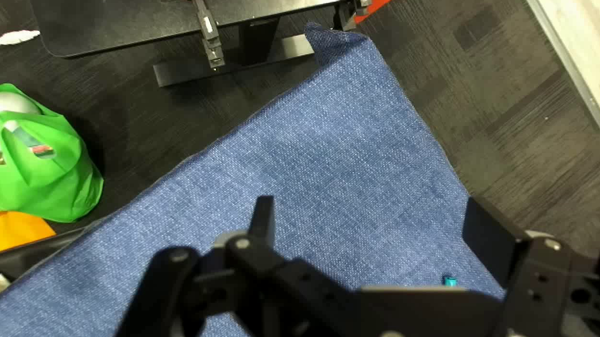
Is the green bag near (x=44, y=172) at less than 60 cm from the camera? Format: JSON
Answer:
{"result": false}
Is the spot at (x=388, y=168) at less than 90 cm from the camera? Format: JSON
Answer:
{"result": true}
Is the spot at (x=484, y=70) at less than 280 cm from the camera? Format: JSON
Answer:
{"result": true}
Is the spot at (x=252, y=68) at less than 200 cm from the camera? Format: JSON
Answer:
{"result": true}
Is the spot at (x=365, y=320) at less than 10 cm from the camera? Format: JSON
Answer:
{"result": true}
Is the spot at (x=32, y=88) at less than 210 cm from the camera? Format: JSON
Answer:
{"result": true}
